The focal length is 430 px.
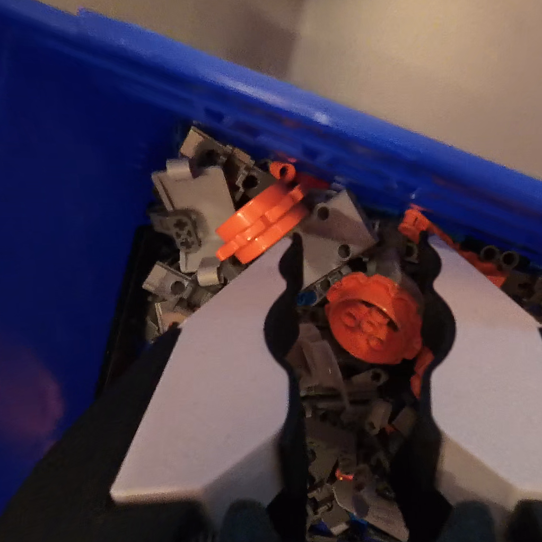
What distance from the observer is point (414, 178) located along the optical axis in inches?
3.37

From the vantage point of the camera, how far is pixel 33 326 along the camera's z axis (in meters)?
0.150

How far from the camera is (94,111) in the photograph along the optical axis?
137 mm

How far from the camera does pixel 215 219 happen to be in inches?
6.32

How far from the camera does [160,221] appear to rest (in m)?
0.166

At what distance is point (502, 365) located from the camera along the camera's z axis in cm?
7.4

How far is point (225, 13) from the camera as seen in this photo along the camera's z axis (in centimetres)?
16.9

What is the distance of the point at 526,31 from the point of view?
146mm
